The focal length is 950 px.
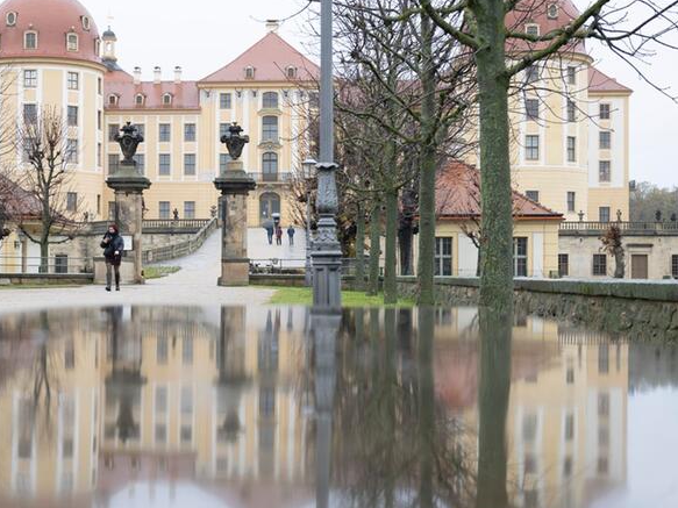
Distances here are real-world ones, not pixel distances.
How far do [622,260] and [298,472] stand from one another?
71.9 meters

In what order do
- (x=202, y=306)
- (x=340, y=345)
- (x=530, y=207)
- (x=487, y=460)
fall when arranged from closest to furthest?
(x=487, y=460) < (x=340, y=345) < (x=202, y=306) < (x=530, y=207)

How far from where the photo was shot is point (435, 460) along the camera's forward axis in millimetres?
3232

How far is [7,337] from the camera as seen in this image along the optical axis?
29.5ft

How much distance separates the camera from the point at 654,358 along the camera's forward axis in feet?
24.4

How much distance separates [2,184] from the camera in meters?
52.9

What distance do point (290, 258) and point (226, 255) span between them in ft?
57.1

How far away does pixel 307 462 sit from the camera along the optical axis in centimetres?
328

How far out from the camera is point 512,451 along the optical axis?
136 inches

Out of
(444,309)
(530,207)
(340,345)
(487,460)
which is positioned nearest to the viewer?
(487,460)

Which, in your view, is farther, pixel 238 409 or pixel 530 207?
pixel 530 207

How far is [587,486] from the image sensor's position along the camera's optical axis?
2979 mm

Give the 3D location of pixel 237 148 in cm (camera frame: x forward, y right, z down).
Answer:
(3519, -376, -393)

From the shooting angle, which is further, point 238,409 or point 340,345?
point 340,345

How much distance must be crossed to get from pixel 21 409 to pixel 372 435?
1.78m

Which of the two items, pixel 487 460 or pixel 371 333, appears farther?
pixel 371 333

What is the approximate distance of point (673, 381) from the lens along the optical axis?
5894 millimetres

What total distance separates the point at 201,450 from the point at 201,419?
739mm

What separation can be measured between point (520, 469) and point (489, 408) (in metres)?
1.30

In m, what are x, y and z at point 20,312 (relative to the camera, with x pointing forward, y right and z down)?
(14.17, -4.85, 0.88)

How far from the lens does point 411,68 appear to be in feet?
63.6

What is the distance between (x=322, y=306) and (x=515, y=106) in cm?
5664

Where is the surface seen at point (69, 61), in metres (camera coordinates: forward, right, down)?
(78.88, -22.68, -16.24)
